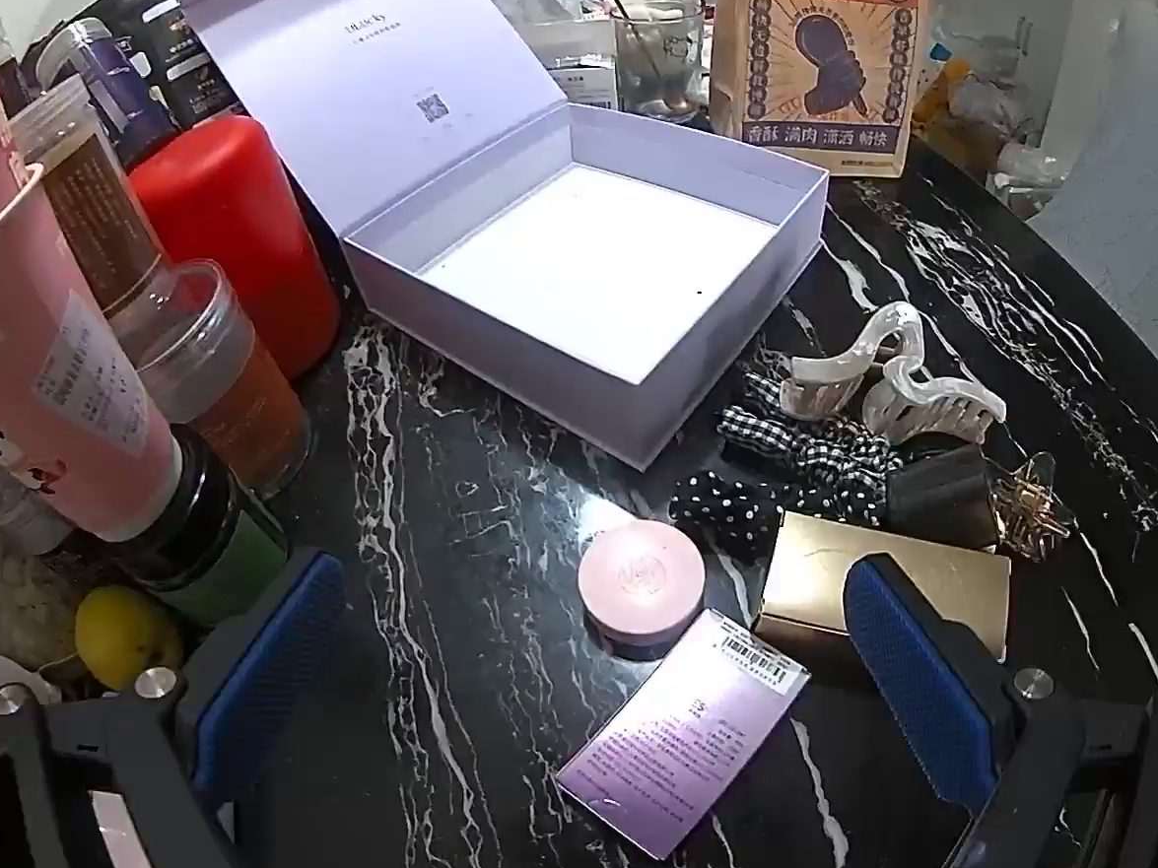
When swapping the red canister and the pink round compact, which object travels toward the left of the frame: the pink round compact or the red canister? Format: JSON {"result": "the pink round compact"}
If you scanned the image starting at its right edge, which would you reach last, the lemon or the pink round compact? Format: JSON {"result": "the lemon"}
